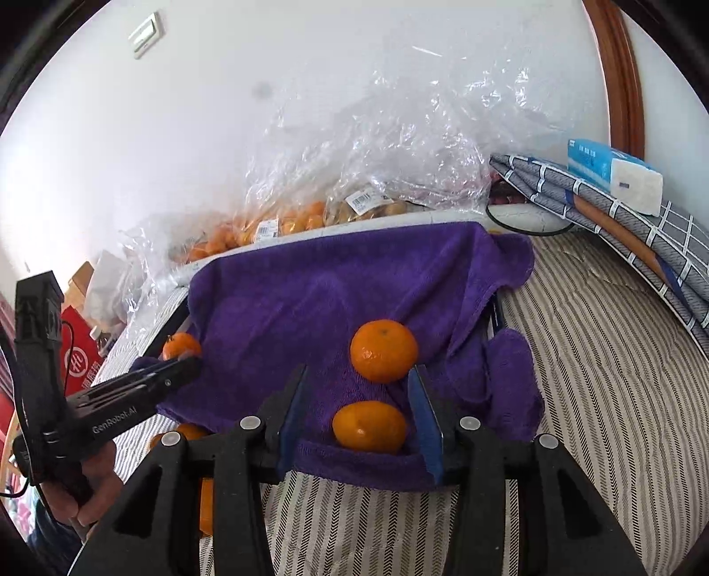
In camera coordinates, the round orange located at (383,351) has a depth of 15.5 centimetres.
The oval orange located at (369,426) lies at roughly 12.3 centimetres from the camera.
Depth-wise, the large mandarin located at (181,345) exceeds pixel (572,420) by 10.6 centimetres.
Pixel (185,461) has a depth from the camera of 5.6 centimetres.
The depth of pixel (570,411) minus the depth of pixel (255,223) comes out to -29.4 centimetres.
